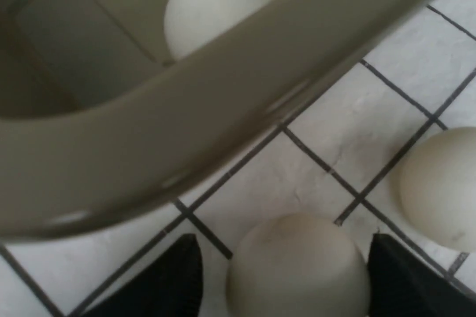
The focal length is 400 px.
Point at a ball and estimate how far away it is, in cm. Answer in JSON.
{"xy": [299, 275], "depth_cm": 9.8}
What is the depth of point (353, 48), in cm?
6.1
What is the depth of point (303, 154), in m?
0.147
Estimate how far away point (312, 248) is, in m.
0.102
